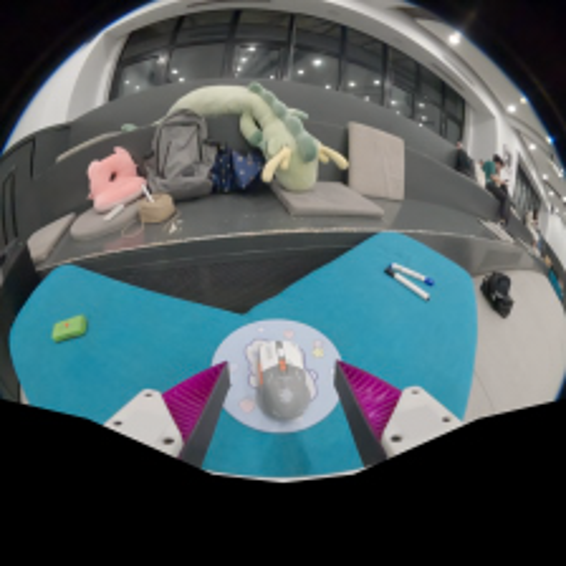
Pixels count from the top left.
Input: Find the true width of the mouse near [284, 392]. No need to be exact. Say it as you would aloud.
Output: sixty millimetres
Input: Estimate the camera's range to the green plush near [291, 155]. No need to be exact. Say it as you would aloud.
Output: seven hundred eighty-seven millimetres
